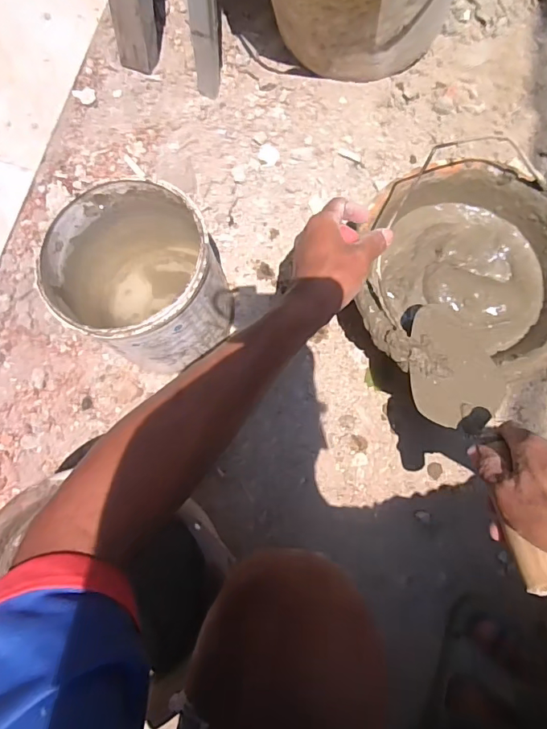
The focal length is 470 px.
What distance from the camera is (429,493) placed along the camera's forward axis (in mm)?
619

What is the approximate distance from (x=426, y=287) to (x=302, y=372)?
0.19 metres

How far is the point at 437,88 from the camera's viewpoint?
2.297ft

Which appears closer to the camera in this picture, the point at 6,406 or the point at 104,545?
the point at 104,545

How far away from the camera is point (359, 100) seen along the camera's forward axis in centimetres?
68.7

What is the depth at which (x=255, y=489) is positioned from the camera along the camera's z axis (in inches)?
24.16

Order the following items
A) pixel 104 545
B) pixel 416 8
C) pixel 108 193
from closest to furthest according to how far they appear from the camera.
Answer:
pixel 104 545 → pixel 108 193 → pixel 416 8

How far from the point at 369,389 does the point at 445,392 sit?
0.17 metres

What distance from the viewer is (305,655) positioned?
0.24m

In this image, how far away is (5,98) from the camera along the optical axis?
0.71 metres

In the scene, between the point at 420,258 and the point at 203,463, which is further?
the point at 420,258

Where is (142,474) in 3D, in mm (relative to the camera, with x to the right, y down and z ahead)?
(-78, 66, 283)

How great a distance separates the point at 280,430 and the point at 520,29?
72.9 centimetres

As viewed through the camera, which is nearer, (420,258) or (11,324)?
(420,258)

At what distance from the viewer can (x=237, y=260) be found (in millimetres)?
664

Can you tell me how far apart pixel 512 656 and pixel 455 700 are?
8.7cm

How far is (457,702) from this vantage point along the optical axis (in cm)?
53.1

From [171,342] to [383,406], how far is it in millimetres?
296

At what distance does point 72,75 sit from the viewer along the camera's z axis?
731mm

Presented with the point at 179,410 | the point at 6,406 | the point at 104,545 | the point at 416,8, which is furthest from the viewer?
the point at 6,406

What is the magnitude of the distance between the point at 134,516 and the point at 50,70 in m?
0.76

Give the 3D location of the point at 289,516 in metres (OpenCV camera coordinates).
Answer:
(0.022, 0.196, 0.613)

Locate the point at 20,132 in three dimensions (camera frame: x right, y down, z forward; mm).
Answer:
(-387, -355, 705)
